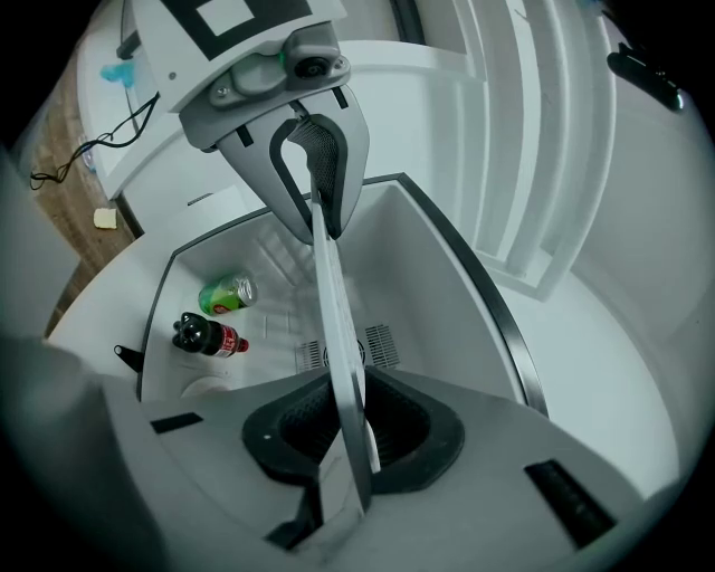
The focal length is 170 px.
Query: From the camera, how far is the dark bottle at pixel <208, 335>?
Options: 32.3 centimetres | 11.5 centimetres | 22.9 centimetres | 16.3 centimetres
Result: 22.9 centimetres
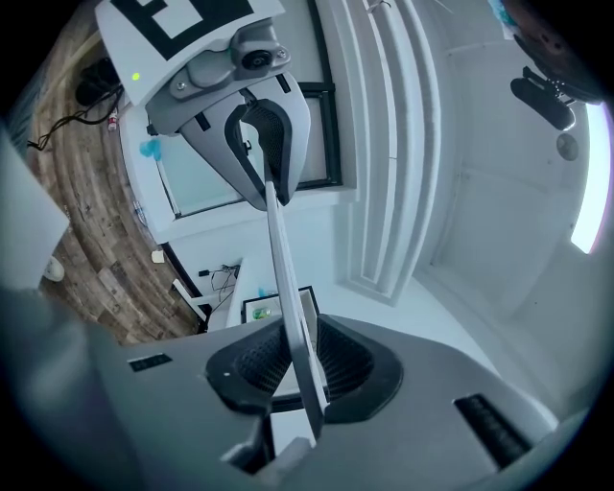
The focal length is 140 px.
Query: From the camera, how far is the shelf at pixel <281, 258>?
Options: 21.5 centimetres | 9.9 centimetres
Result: 9.9 centimetres
